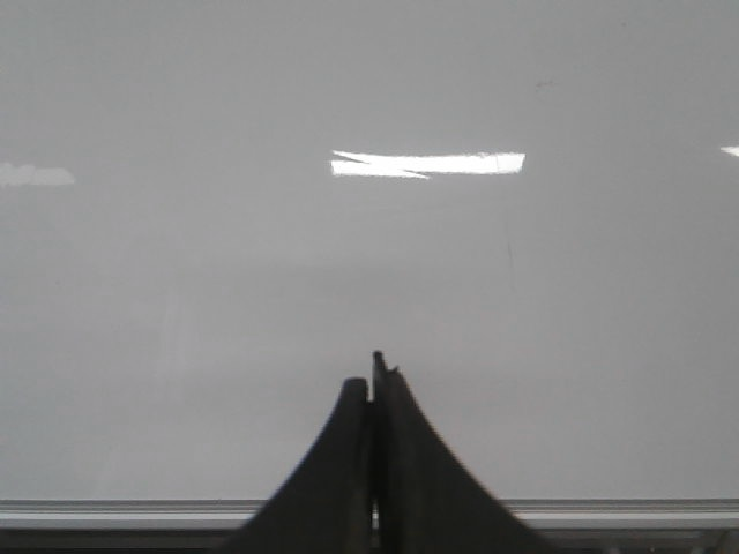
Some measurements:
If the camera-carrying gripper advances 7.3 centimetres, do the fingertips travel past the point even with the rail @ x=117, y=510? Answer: nope
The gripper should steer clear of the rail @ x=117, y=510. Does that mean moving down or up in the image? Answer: up
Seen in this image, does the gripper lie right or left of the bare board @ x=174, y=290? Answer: right
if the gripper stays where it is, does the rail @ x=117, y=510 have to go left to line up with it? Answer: nope
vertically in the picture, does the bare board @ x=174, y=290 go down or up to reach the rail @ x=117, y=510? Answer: down
